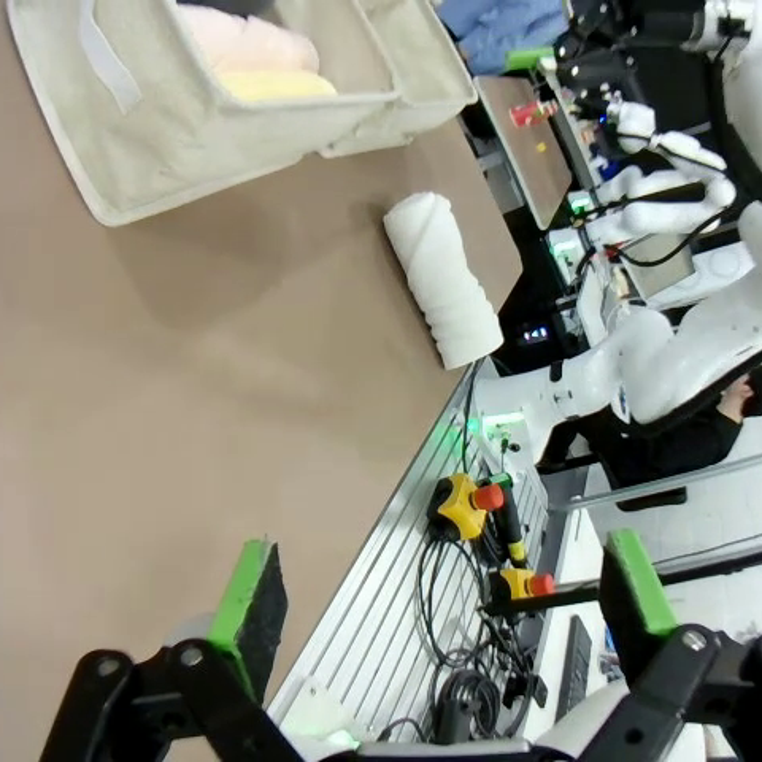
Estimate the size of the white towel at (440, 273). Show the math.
True size ≈ 20.7 cm
Edges: (409, 197), (476, 359)
Size in pixels = √((476 - 409)² + (359 - 197)²) = 175 px
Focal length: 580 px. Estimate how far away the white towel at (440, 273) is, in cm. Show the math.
Depth = focal length × true size / size in pixels = 580 × 20.7 / 175 = 68.6 cm
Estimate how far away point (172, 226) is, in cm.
38.7
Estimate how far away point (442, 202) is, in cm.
65.4
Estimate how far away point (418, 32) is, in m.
0.709
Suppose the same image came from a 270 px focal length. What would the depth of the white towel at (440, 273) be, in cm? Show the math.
Depth = focal length × true size / size in pixels = 270 × 20.7 / 175 = 31.9 cm
